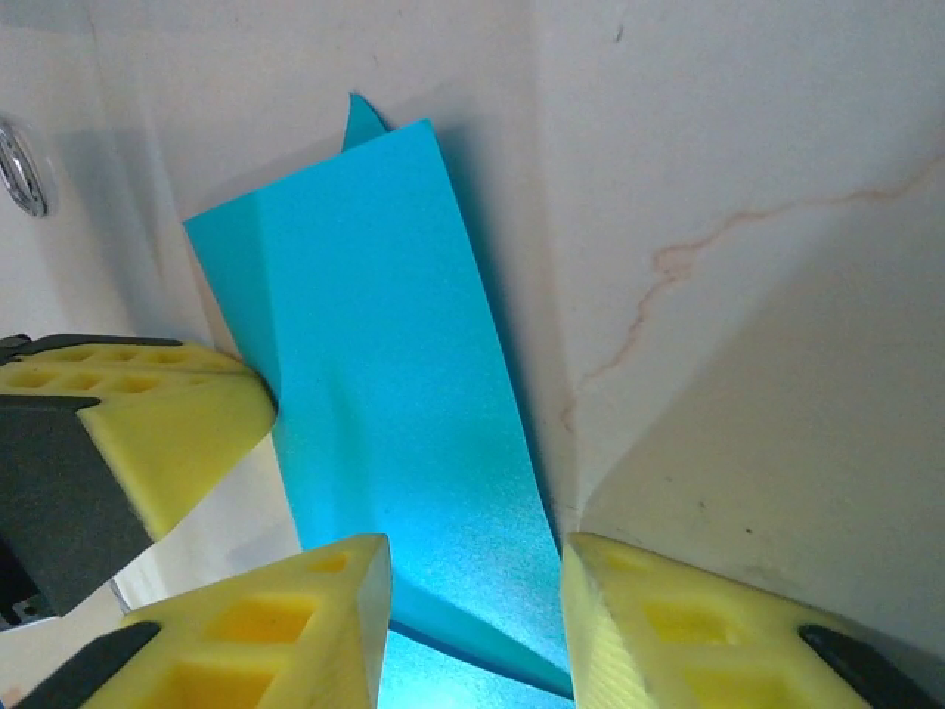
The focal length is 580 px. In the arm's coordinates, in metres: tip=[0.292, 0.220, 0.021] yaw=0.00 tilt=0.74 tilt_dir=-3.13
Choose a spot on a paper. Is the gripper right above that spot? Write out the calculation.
Paper: pixel (384, 384)
Going straight down, the gripper lands at: (511, 533)
Offset right in the picture ≈ -0.031 m
Offset up in the picture ≈ 0.018 m
Picture right, in the arm's axes = (cos(yaw), sin(yaw)) = (cos(0.00), sin(0.00)) = (1.000, 0.000)
Picture up, in the arm's axes = (-sin(yaw), cos(yaw)) = (0.000, 1.000)
Move = offset right × picture right + offset up × picture up = -0.031 × (1.000, 0.000) + 0.018 × (0.000, 1.000) = (-0.031, 0.018) m
New position = tip + move = (0.292, 0.220) + (-0.031, 0.018) = (0.261, 0.238) m
Length of the move = √((-0.031)² + 0.018²) = 0.036 m
Lined up (within 0.02 m)? 0.036 ≥ 0.02, so no
